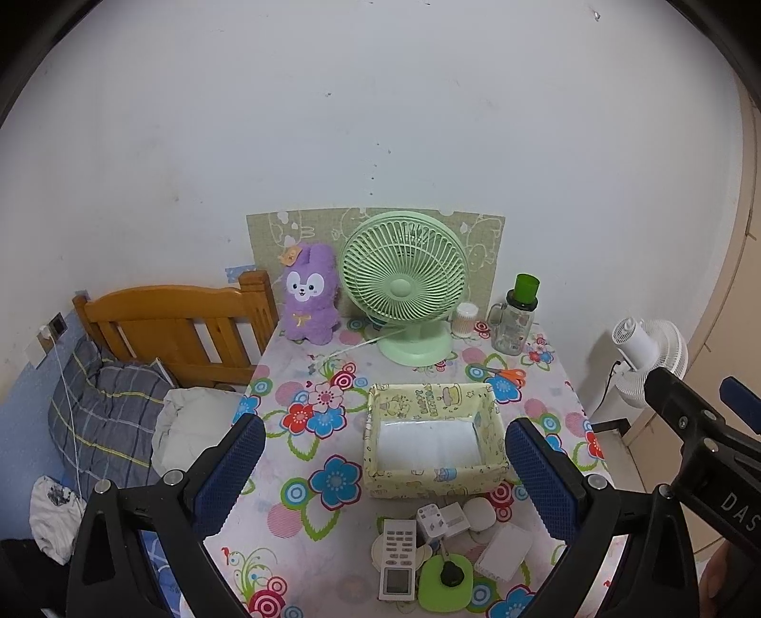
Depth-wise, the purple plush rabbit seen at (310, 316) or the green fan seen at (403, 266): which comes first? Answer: The green fan
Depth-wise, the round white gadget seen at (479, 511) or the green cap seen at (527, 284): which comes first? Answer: The round white gadget
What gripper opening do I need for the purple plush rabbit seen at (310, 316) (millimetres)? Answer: 114 millimetres
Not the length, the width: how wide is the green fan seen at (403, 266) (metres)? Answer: 0.212 metres
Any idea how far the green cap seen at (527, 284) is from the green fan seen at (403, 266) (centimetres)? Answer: 28.5 centimetres
